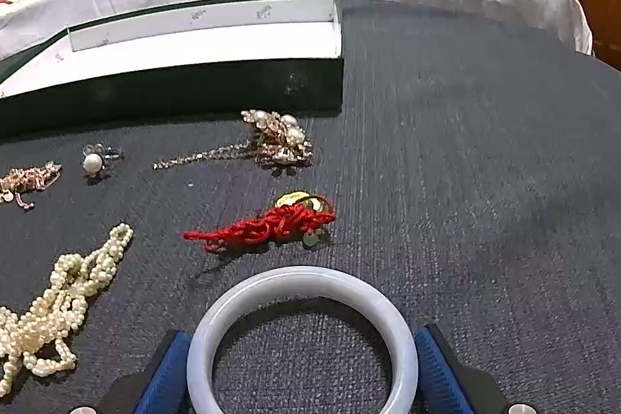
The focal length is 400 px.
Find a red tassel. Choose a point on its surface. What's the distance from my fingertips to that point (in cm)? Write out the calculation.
Where the fingertips would meet: at (305, 345), depth ≈ 12.9 cm
Red tassel: at (284, 222), depth ≈ 16.2 cm
Ahead = object depth - fingertip depth = 16.2 - 12.9 = 3.3 cm
Right of the fingertips ≈ -0.8 cm
Down from the fingertips ≈ -4.1 cm
Straight-line distance = √(ahead² + right² + down²) = √(3.3² + (-0.8)² + (-4.1)²) = 5.3 cm
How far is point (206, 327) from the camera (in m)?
0.122
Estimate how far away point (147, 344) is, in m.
0.132
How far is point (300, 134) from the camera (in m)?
0.203
